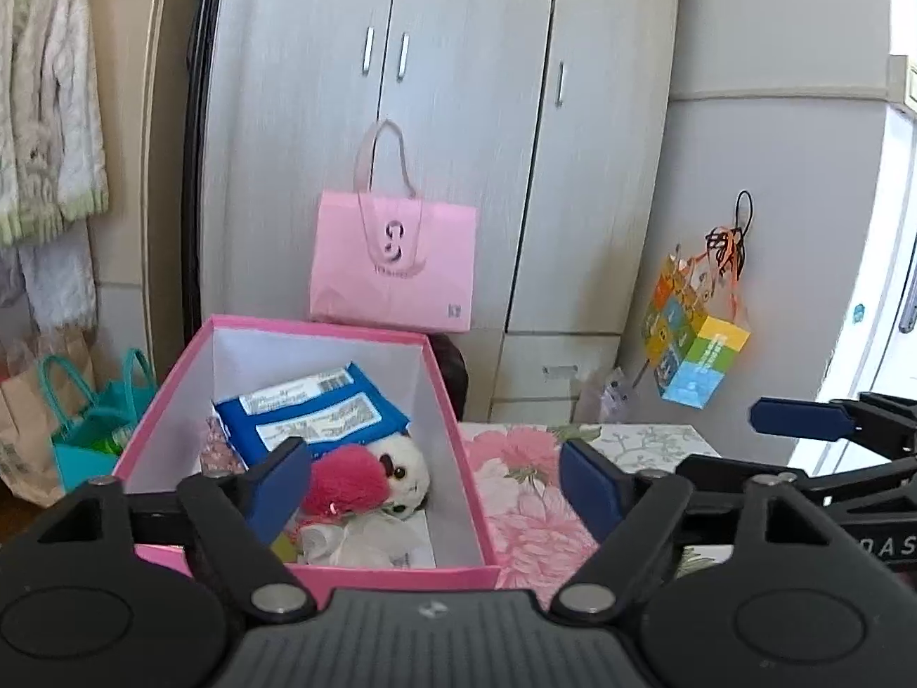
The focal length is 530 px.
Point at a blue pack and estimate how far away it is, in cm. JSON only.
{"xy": [332, 409], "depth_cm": 38.4}
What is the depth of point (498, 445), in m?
0.527
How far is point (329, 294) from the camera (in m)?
0.979
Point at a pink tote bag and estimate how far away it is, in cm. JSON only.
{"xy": [394, 263], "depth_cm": 100.8}
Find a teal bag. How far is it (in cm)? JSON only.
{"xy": [113, 412], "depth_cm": 92.4}
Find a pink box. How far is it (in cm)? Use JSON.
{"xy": [234, 355], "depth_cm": 46.6}
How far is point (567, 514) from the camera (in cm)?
43.3
